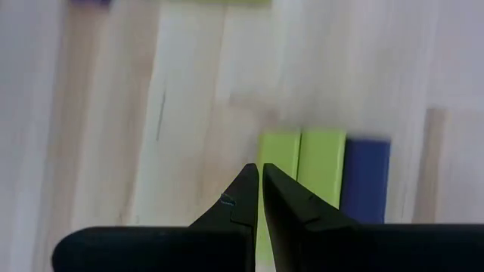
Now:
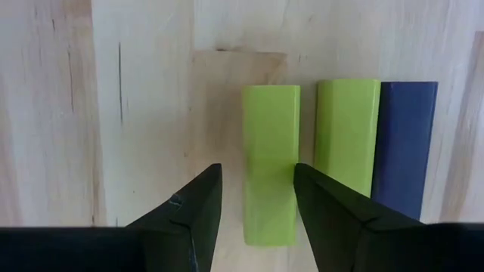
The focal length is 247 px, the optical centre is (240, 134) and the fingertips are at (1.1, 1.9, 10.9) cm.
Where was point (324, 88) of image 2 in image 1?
[304, 137]
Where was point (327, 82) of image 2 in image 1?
[305, 134]
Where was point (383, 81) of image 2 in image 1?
[348, 139]
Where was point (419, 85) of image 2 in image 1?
[374, 144]
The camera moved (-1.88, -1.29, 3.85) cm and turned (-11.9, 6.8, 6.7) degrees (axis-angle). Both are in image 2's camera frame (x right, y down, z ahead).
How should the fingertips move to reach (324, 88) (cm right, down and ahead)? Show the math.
Same point in image 1: (304, 137)
Lens distortion: small
Without the rotation = (304, 137) rotated by (11.9, -6.8, -6.7) degrees = (271, 80)
Shift in x = 271 − 324 = -53 px
Pixels from centre = 271 − 240 = 31 px
Depth = (focal length × move right − pixels from centre × move ahead) ÷ shift = (247 × (-1.88) − 31 × 3.85) ÷ (-53) = (-464.36 − 119.35) ÷ (-53) = -583.71 ÷ (-53) = 11.0 cm
Right of the camera = (x − centre x) × depth ÷ focal length = (324 − 240) × 11.0 ÷ 247 = 3.7 cm
Down from the camera = (y − centre y) × depth ÷ focal length = (88 − 134) × 11.0 ÷ 247 = -2.0 cm
Offset = (right, down, depth) − fingertips = (3.7, -2.0, 11.0) − (1.1, 1.9, 10.9) = (2.6, -3.9, 0.1) cm
Between the fingers? no
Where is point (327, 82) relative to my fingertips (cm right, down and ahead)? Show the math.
Same point in image 1: (305, 134)
Lens distortion: small
Without the rotation = (305, 134) rotated by (11.9, -6.8, -6.7) degrees = (272, 77)
Shift in x = 272 − 327 = -55 px
Pixels from centre = 272 − 240 = 32 px
Depth = (focal length × move right − pixels from centre × move ahead) ÷ shift = (247 × (-1.88) − 32 × 3.85) ÷ (-55) = (-464.36 − 123.2) ÷ (-55) = -587.56 ÷ (-55) = 10.7 cm
Right of the camera = (x − centre x) × depth ÷ focal length = (327 − 240) × 10.7 ÷ 247 = 3.8 cm
Down from the camera = (y − centre y) × depth ÷ focal length = (82 − 134) × 10.7 ÷ 247 = -2.3 cm
Offset = (right, down, depth) − fingertips = (3.8, -2.3, 10.7) − (1.1, 1.9, 10.9) = (2.7, -4.2, -0.2) cm
Between the fingers? no
